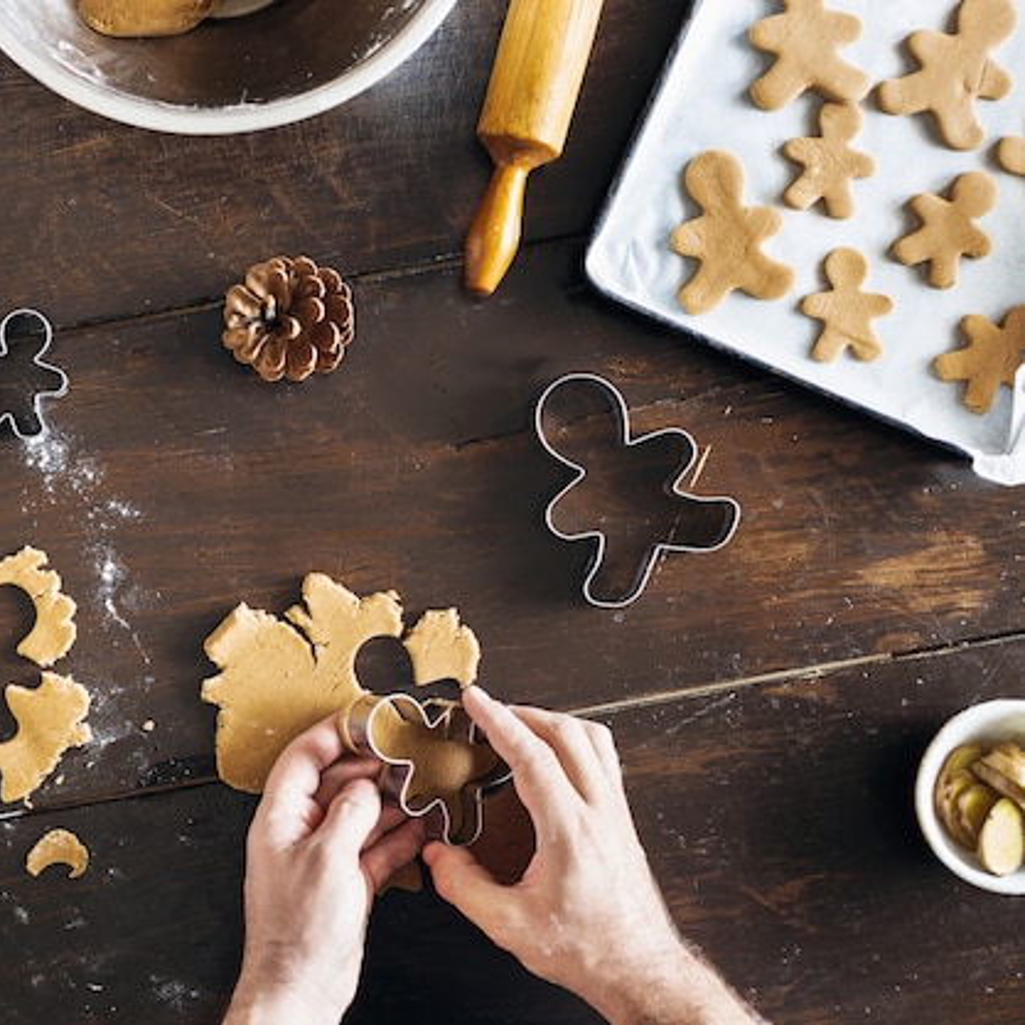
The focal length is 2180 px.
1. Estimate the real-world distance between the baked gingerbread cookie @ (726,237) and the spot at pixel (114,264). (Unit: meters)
0.295 m
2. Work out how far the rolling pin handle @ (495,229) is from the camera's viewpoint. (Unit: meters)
1.035 m
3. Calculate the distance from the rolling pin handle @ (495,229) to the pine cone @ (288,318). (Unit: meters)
0.106 m
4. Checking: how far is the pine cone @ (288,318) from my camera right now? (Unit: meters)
1.038 m
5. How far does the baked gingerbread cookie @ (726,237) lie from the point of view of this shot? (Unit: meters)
1.041 m
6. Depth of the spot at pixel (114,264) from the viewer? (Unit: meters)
1.068 m
